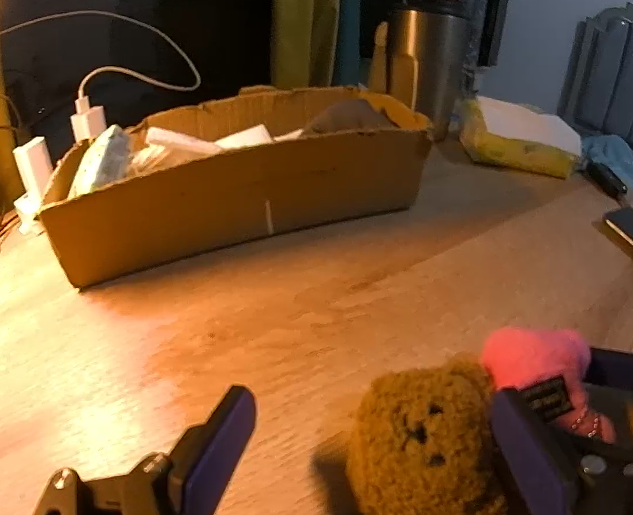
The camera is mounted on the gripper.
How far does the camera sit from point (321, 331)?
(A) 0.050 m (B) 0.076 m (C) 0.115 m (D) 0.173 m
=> D
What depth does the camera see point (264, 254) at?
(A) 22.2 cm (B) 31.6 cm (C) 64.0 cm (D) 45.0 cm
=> A
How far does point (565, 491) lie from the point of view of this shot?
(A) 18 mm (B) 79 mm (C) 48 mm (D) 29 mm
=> C
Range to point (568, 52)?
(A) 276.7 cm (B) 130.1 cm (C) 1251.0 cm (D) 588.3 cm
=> B
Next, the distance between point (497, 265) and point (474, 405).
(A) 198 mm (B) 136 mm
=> B
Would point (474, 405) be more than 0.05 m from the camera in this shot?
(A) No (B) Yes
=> B
